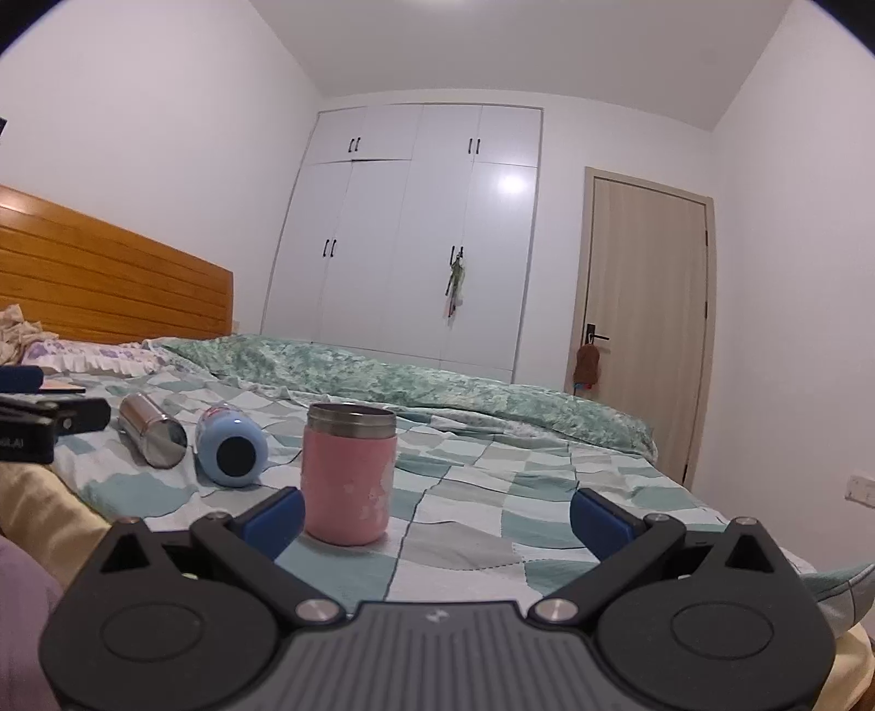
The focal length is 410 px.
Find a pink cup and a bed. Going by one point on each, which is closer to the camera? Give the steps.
Pink cup: pixel (348, 482), depth ≈ 31.2 cm
Bed: pixel (470, 525), depth ≈ 40.6 cm
Compare the depths: 31.2 < 40.6
Answer: pink cup
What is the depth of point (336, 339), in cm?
252.7
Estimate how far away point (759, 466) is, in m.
1.48
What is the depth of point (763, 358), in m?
1.56
